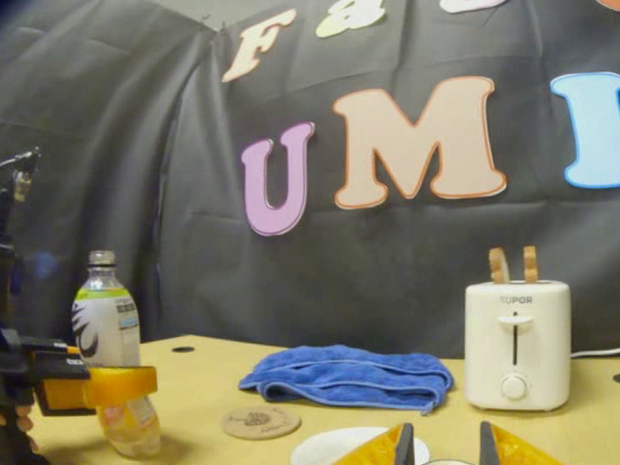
> Point to the coaster, then give the depth in cm.
(x=261, y=422), 38.1 centimeters
> How far away from the viewer does the blue towel at (x=348, y=377) sit in cm? Number only.
47.4
